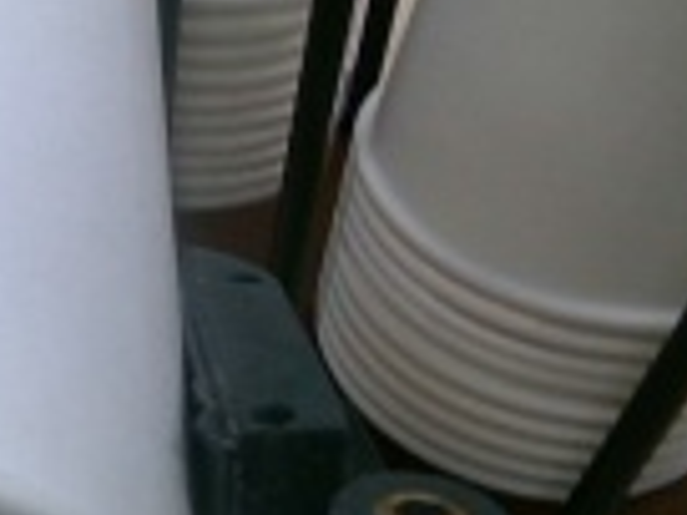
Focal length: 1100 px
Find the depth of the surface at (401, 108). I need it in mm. The surface at (401, 108) sits about 183 mm away.
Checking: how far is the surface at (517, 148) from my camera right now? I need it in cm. The surface at (517, 148) sits about 16.5 cm away.
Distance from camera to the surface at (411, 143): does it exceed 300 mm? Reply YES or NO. NO
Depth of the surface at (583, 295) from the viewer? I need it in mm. It's roughly 172 mm from the lens.
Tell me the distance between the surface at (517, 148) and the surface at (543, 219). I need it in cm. Close to 1.1 cm.
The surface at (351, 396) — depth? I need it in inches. Looks like 8.1 in.
